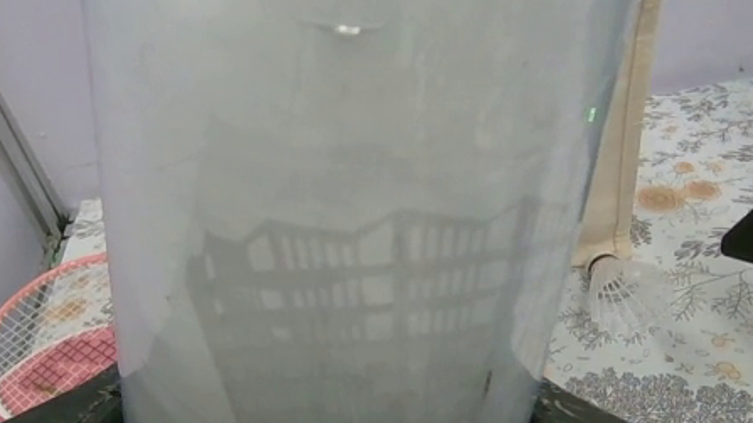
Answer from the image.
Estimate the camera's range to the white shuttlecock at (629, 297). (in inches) It's about 20.9 inches away.
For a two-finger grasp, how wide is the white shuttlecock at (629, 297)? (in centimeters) I'd say 6.4 centimeters.
